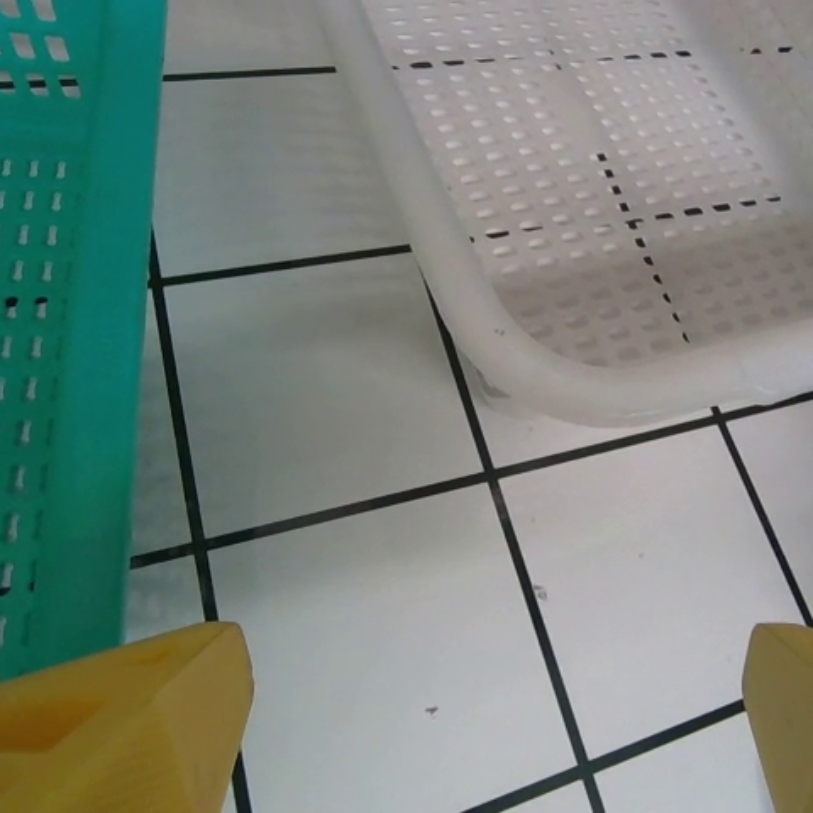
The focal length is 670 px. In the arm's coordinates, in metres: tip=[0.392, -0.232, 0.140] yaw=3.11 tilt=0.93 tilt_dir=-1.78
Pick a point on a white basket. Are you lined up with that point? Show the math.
White basket: pixel (661, 381)
Going straight down, the gripper lands at: (397, 693)
Gap right in the picture ≈ 0.041 m
Gap up in the picture ≈ 0.058 m
Picture right, in the arm's axes = (cos(yaw), sin(yaw)) = (cos(3.11), sin(3.11)) = (-1.000, 0.032)
Picture up, in the arm's axes = (-sin(yaw), cos(yaw)) = (-0.032, -1.000)
Move = gap right · picture right + gap up · picture up = 0.041 · (-1.000, 0.032) + 0.058 · (-0.032, -1.000) = (-0.043, -0.057) m
New position = tip + move = (0.392, -0.232) + (-0.043, -0.057) = (0.349, -0.289) m
Distance to move = √((-0.043)² + (-0.057)²) = 0.071 m
Lined up (within 0.02 m)? 0.071 ≥ 0.02, so no
